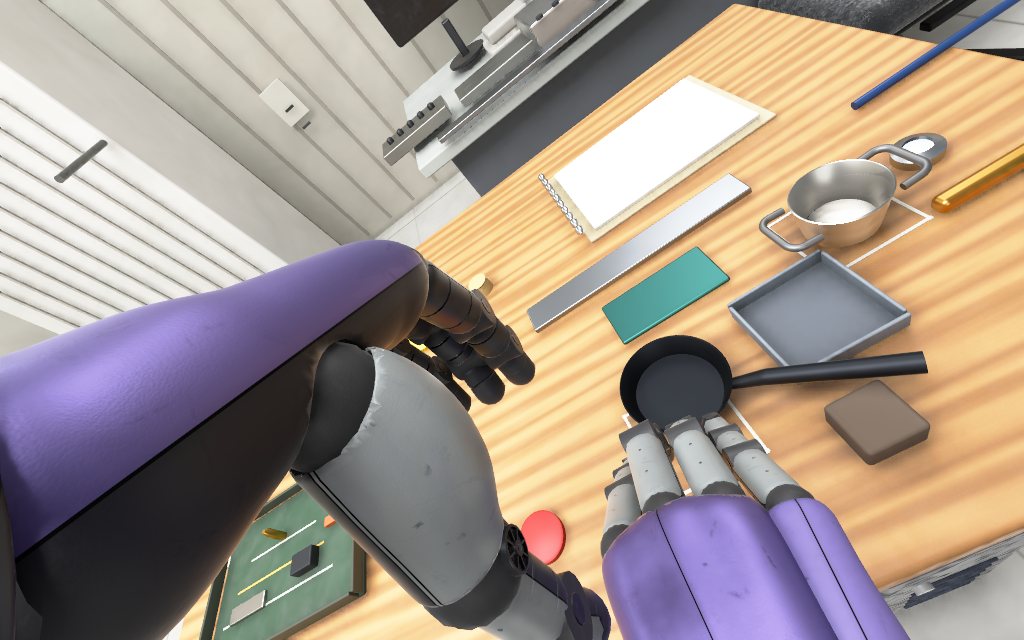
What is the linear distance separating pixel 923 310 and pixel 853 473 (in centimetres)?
20.5

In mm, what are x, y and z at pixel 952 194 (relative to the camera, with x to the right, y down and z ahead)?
(518, -148, 512)

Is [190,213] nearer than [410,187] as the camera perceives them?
Yes

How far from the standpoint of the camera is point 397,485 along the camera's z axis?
0.123 m

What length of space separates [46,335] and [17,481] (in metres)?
3.879

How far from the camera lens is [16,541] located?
0.063 metres

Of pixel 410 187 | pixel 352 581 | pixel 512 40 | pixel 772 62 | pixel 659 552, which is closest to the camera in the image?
pixel 659 552

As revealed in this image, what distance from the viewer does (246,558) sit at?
879mm

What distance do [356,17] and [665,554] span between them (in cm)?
301.0

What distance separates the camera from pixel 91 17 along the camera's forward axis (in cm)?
217.8

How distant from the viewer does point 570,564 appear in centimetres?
54.2

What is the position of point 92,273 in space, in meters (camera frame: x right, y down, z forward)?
(-1.824, -0.202, 1.892)

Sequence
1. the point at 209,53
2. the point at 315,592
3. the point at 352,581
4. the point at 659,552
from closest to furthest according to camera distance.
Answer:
the point at 659,552 → the point at 352,581 → the point at 315,592 → the point at 209,53

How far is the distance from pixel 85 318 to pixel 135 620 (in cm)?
272.3

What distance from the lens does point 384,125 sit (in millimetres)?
2835

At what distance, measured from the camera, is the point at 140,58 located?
7.625 ft

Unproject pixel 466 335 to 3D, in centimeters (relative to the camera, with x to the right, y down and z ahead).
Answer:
(-3.0, 1.0, 28.6)

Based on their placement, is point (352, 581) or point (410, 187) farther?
point (410, 187)

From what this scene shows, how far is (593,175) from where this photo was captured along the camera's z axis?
3.038ft

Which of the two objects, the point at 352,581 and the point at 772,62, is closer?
the point at 352,581

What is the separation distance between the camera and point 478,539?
0.140 m

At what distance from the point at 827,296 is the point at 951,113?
12.79 inches

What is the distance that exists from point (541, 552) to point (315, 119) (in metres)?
2.940
